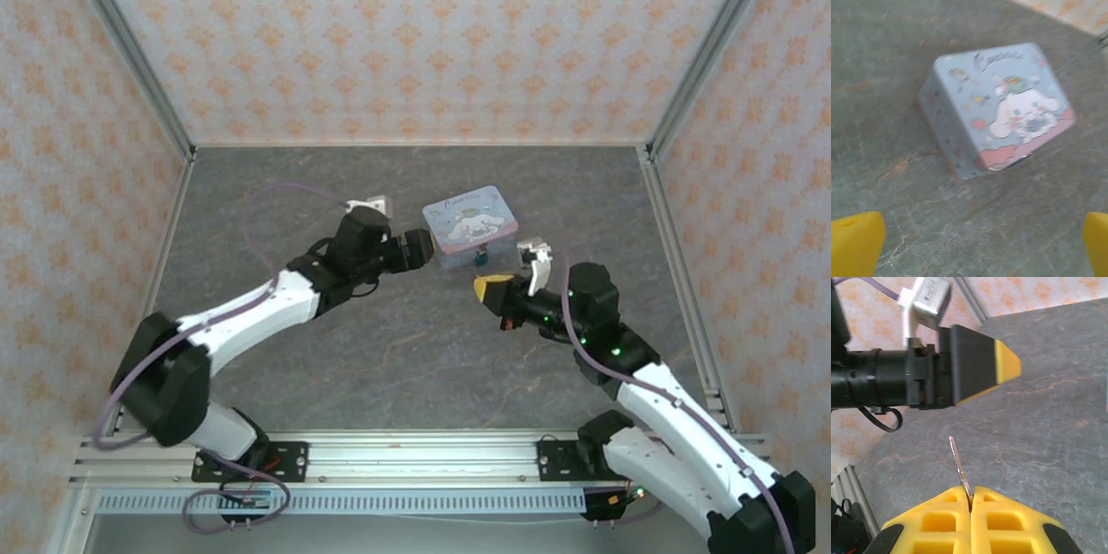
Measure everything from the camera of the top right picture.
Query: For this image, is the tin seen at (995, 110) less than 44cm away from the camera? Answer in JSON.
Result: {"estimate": true}
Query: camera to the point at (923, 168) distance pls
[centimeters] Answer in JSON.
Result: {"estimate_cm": 26.1}
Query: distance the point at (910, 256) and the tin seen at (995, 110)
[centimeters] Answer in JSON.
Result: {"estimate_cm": 17.0}
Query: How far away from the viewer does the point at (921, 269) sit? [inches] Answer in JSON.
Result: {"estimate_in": 8.9}
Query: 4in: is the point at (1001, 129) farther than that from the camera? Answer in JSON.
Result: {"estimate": true}
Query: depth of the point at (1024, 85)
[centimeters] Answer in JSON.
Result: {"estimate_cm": 27.6}
